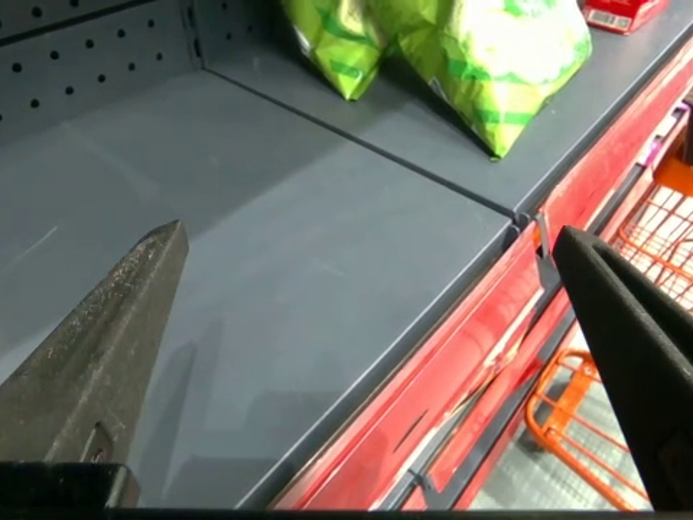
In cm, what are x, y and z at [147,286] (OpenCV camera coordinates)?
(-4.2, 0.6, 9.7)

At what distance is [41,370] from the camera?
7.5cm

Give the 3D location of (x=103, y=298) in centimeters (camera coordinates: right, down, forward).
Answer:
(-4.9, 0.8, 9.2)

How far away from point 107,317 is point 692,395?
0.10 m

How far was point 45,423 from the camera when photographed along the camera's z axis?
66mm

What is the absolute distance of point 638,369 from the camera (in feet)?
0.29

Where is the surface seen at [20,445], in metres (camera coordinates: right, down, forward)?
(-0.045, 0.026, 0.063)

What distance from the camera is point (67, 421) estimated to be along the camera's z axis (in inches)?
2.64

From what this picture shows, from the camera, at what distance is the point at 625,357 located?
0.307 feet

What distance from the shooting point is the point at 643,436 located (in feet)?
0.29

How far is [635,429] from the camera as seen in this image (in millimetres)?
90

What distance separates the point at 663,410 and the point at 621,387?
0.01 metres

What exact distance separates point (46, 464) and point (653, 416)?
0.323 feet

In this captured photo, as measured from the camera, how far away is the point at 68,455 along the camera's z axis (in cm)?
6.6

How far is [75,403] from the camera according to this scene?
70 mm

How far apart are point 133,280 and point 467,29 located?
0.921 feet
